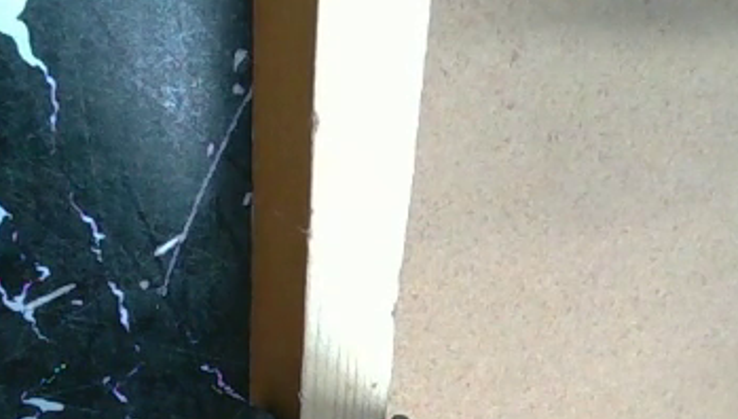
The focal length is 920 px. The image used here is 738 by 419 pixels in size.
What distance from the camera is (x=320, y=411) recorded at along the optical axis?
0.13 metres

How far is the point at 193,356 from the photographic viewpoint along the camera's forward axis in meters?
0.14

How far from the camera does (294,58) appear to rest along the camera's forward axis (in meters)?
0.12

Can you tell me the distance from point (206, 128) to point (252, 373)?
0.04 metres

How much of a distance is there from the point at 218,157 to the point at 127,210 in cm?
1.5

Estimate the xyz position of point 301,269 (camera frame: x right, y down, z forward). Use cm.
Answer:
(-0.9, 0.8, 12.2)

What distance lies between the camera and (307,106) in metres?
0.11

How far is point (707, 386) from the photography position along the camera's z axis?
0.673 ft

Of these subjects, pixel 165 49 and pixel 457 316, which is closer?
pixel 165 49

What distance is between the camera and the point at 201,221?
13.2 cm

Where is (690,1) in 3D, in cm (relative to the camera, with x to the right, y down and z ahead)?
(5.1, -3.3, 15.1)

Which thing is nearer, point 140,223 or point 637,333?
point 140,223

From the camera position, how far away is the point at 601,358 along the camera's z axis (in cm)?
18.2

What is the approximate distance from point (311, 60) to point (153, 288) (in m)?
0.04

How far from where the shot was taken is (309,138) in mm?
115

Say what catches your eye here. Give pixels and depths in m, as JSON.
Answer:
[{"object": "board", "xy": [732, 227], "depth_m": 0.182}]

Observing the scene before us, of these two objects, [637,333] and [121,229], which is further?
[637,333]

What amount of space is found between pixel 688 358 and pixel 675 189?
0.05m
